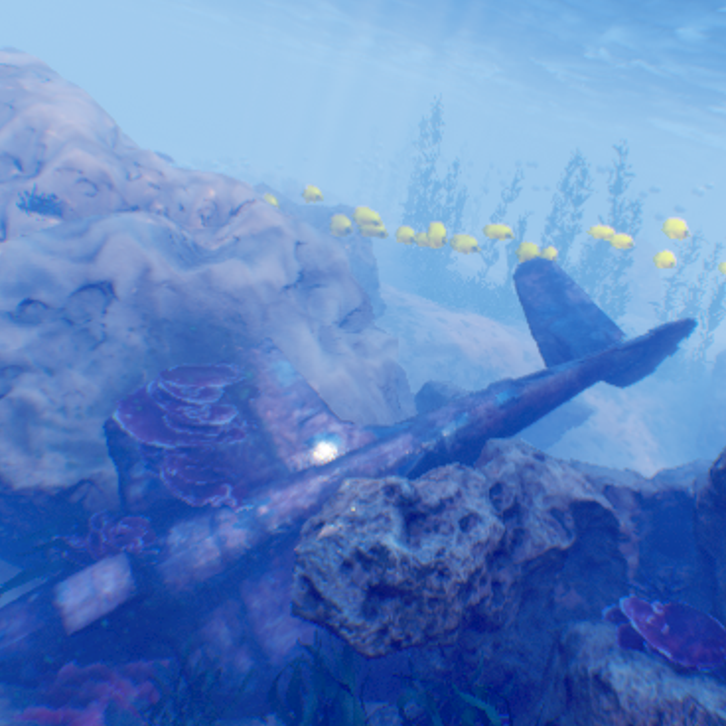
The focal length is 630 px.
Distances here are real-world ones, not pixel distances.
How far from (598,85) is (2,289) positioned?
36.7m

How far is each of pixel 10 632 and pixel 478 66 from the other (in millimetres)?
42948

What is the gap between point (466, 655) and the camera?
693cm

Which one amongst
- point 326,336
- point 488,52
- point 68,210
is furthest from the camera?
point 488,52

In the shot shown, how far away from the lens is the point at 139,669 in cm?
811

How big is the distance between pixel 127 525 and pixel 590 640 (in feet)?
18.2

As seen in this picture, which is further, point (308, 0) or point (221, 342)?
point (308, 0)

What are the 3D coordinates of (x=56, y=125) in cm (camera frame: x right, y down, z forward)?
(-587, -473, 1319)

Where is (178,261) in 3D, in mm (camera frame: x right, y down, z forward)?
(-2934, -1729, 10969)

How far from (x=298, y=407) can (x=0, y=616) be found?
4.02m

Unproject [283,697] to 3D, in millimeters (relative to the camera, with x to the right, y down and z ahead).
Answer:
(-821, 3805, 7876)

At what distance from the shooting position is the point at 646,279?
34672mm

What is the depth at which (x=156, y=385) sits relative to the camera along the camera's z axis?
9.07 meters

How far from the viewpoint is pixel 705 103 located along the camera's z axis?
32358 mm

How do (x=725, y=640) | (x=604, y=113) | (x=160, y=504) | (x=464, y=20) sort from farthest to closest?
(x=604, y=113), (x=464, y=20), (x=160, y=504), (x=725, y=640)

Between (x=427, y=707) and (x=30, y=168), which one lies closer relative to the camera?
(x=427, y=707)

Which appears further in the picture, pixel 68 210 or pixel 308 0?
pixel 308 0

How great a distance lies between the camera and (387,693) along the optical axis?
776cm

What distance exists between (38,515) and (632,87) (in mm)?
36475

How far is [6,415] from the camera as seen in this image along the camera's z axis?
368 inches

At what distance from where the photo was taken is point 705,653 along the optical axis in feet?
19.0

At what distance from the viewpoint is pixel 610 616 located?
6.88 metres

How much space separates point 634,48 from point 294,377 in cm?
2506
